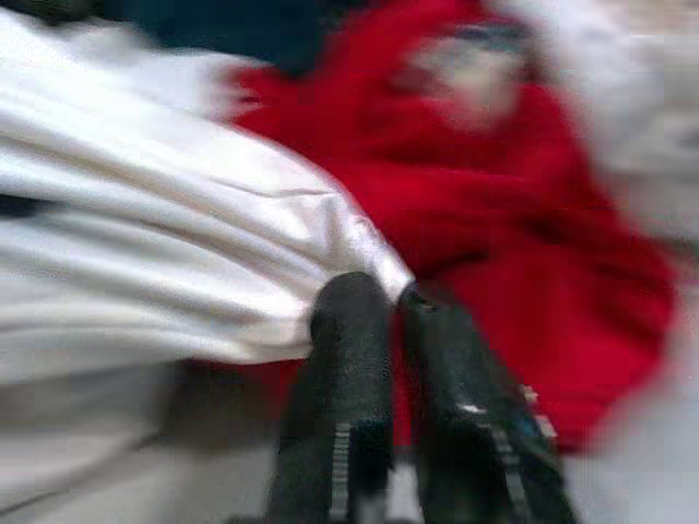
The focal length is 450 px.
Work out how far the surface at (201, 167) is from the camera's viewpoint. 11.0 cm
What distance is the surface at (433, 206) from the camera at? 13.3 cm
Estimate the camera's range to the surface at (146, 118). 12.0 cm
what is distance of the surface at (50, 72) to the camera 11.6 cm
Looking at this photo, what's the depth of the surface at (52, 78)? 11.5 cm
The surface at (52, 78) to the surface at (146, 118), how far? 2.4 cm
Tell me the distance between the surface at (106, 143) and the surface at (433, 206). 8.8 cm
